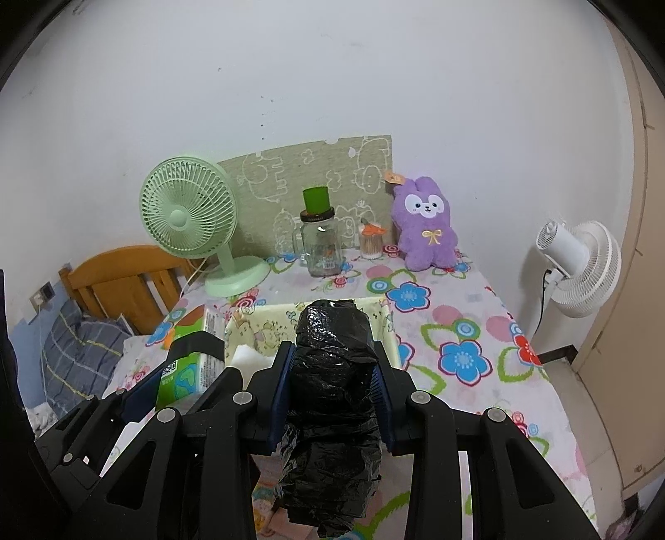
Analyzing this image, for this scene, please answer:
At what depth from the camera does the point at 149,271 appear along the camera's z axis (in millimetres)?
707

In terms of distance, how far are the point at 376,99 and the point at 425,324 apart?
0.499 metres

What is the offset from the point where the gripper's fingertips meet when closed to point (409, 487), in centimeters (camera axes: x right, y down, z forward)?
(7.8, 16.8, 5.9)

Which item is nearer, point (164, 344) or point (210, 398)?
point (210, 398)

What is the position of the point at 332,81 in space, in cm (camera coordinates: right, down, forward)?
(0.4, -46.6, 45.0)

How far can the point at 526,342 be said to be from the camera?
0.309 metres

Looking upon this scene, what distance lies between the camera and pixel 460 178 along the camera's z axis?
21.80 inches

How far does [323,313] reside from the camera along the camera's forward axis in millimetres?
100

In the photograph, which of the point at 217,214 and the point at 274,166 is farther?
the point at 274,166

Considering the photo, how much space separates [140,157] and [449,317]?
88.5cm

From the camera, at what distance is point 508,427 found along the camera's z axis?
5.3cm

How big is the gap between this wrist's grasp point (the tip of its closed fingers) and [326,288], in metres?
0.393

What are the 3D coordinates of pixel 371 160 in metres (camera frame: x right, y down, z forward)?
(0.098, -0.297, 0.554)

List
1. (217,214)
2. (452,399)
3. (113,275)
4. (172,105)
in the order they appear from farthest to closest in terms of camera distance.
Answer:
(113,275)
(172,105)
(217,214)
(452,399)

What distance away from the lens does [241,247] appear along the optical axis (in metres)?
0.690

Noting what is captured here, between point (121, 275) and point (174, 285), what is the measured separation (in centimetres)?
26.5

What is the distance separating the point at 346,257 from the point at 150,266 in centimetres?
64.0

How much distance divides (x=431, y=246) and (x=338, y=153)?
0.303 metres

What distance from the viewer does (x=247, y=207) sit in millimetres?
629

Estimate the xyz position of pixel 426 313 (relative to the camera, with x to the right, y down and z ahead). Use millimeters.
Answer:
(162, 49, 412)

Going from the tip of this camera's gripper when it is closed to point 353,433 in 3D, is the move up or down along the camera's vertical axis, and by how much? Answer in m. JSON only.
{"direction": "down", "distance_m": 0.022}

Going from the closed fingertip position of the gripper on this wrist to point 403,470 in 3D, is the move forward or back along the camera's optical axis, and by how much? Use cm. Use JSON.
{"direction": "forward", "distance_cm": 7.8}

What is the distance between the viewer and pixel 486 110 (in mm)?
445

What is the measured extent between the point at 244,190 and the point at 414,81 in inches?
20.03

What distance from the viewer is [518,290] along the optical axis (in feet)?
2.346

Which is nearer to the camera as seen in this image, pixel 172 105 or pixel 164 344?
pixel 164 344

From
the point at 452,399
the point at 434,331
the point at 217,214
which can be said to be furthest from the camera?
the point at 217,214
